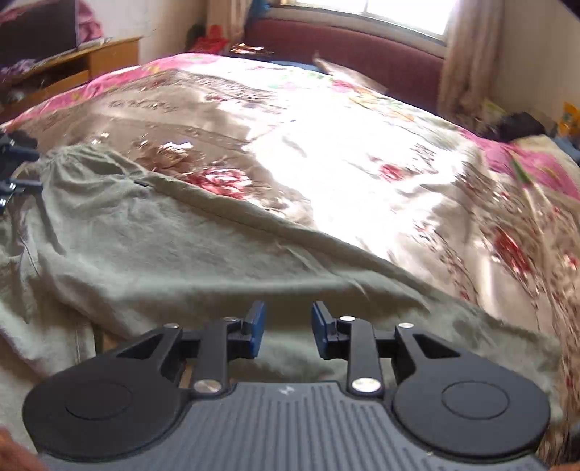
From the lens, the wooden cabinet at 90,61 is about 90.6 cm away.
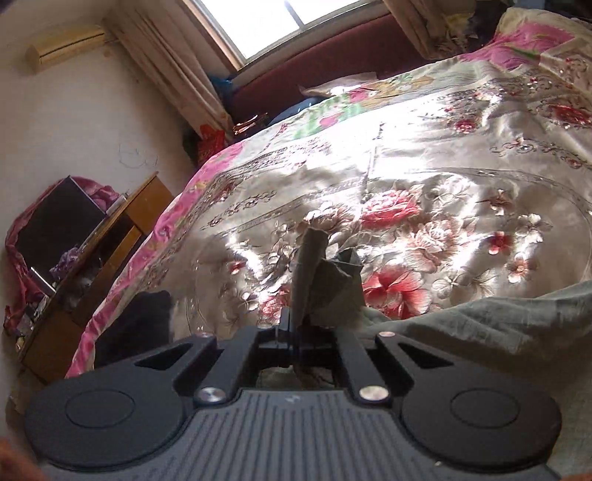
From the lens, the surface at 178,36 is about 175.7 cm away.
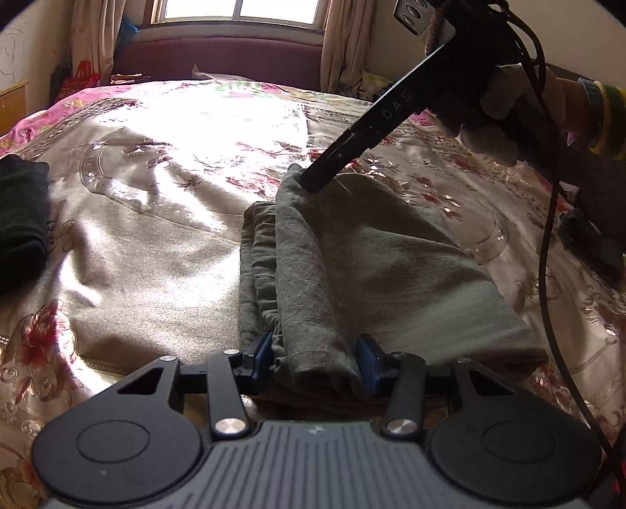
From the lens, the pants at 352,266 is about 20.1 cm away.
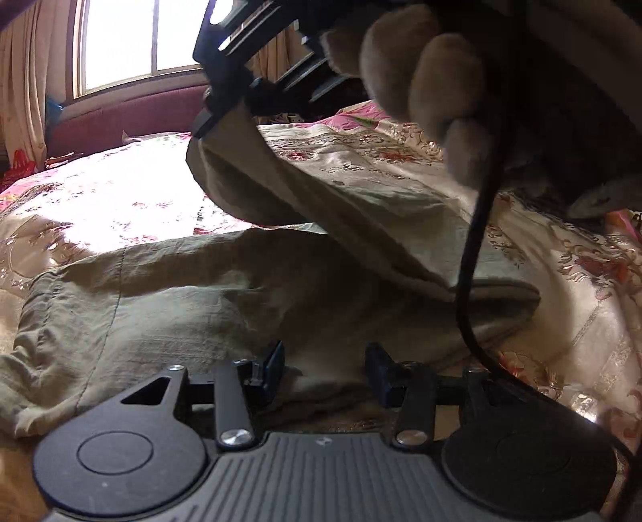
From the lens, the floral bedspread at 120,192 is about 45.2 cm away.
